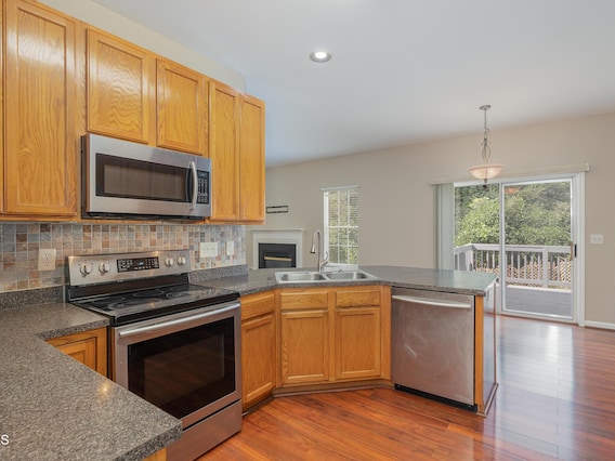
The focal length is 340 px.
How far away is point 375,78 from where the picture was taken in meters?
3.08

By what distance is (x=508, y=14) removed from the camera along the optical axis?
2.14 meters

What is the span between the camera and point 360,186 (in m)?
6.04

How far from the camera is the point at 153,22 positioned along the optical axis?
2.32m

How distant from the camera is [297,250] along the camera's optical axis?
22.3 ft

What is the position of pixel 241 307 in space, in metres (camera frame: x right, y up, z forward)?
(-0.42, -0.49, 2.21)

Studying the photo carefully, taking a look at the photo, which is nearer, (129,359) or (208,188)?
(129,359)

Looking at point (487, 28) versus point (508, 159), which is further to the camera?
point (508, 159)

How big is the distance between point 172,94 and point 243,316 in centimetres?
147

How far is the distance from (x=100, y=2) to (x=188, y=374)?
2252mm

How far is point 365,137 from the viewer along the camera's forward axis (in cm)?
508

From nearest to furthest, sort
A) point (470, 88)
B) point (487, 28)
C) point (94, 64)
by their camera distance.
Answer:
1. point (94, 64)
2. point (487, 28)
3. point (470, 88)

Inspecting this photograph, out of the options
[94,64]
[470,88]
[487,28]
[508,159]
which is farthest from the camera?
[508,159]

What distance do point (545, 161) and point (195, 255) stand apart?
4.35 m

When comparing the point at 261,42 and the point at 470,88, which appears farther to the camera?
the point at 470,88

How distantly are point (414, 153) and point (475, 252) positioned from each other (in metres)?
1.89

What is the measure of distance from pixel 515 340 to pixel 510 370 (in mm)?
943

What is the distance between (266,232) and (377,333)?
4.88m

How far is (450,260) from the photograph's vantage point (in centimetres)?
503

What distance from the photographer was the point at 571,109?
3.80 metres

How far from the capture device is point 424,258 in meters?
5.26

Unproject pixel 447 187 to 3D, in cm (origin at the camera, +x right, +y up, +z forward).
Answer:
(211, 64, 509)

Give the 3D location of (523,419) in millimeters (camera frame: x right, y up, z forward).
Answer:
(1412, -1234, 2191)
